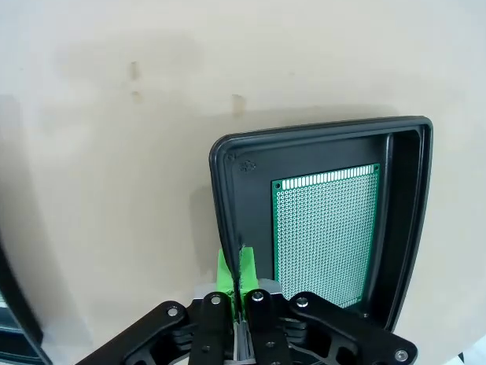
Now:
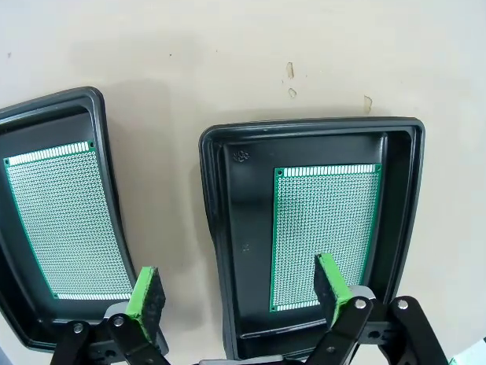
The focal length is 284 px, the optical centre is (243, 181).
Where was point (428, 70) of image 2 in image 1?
[335, 56]
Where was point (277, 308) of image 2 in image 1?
hidden
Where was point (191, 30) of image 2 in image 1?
[36, 41]
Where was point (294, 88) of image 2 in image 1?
[137, 91]
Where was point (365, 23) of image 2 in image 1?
[235, 4]
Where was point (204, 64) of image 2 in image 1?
[45, 75]
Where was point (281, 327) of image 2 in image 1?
hidden
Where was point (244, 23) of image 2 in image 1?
[85, 26]
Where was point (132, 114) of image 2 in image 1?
out of view
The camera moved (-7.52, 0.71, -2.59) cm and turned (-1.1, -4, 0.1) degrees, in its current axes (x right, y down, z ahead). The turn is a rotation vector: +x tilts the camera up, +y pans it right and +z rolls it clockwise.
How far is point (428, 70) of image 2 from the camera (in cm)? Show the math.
Same point in image 1: (335, 56)
Lens distortion: too large to triangulate
Depth ≈ 17.0 cm
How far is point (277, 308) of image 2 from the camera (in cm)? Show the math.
Same point in image 1: hidden, so can't triangulate
Depth ≈ 21.0 cm
